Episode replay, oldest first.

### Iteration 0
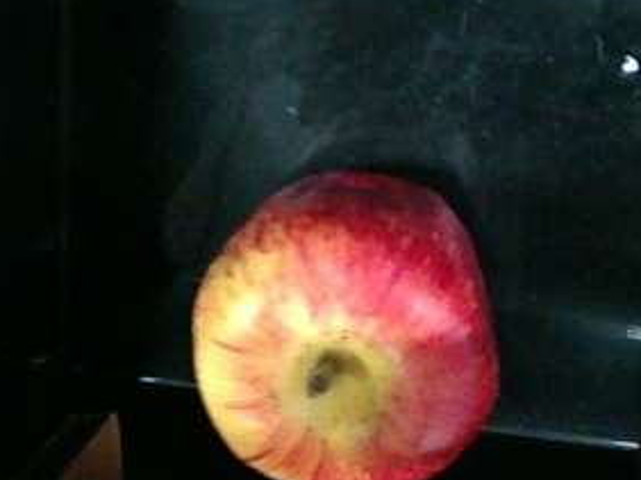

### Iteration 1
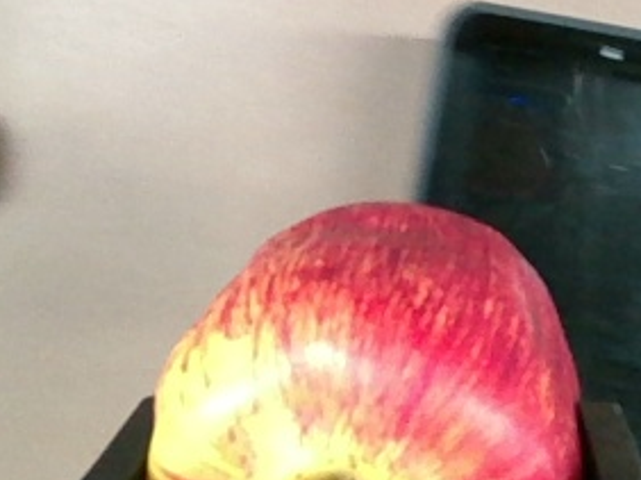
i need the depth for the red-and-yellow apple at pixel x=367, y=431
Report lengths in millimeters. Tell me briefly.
Estimated at 126 millimetres.
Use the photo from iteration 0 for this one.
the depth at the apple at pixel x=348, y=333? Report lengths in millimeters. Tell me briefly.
188 millimetres from the camera.
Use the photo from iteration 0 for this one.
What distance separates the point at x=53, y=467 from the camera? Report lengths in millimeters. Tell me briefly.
Around 140 millimetres.
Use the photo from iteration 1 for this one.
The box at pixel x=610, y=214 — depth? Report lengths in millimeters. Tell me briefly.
It's about 412 millimetres away.
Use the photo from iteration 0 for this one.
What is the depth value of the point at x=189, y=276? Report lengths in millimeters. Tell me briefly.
Approximately 263 millimetres.
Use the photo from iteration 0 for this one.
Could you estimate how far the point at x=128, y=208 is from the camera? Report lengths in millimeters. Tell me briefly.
259 millimetres.
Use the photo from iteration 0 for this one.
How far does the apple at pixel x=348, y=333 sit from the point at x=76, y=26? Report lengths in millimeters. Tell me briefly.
118 millimetres or so.
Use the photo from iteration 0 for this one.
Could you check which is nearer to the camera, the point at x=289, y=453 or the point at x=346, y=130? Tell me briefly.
The point at x=289, y=453 is in front.
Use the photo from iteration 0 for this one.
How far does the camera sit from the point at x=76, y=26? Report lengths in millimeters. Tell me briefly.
Close to 242 millimetres.
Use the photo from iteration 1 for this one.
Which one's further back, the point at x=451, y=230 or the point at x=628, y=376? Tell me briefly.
The point at x=628, y=376 is the farther one.
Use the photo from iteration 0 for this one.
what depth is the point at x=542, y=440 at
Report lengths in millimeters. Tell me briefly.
261 millimetres from the camera.
